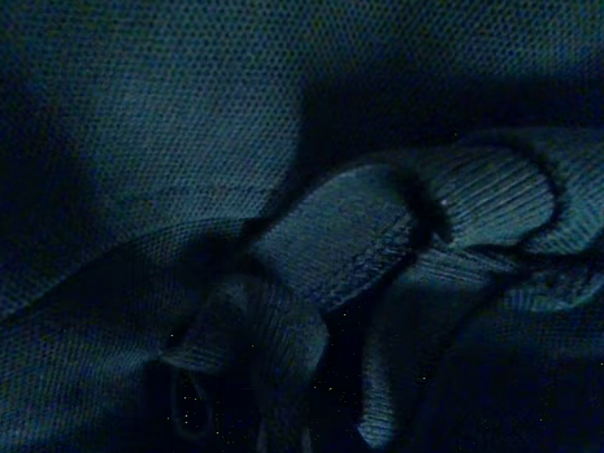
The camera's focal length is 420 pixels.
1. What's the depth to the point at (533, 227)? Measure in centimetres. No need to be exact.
8 cm.
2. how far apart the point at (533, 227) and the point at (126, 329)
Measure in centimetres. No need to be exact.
9 cm.
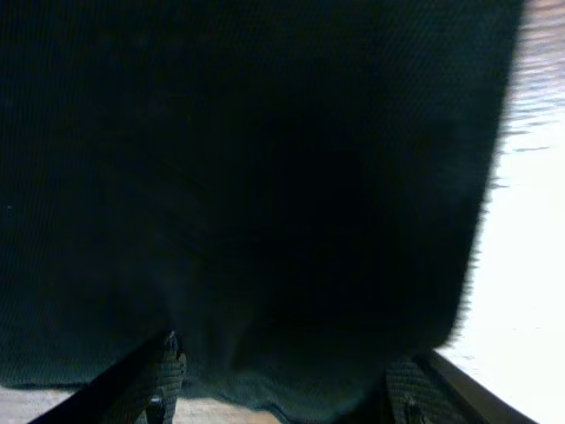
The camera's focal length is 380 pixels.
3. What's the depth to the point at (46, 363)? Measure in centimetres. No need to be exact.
12 cm.
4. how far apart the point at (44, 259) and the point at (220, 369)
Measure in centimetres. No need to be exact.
6 cm.
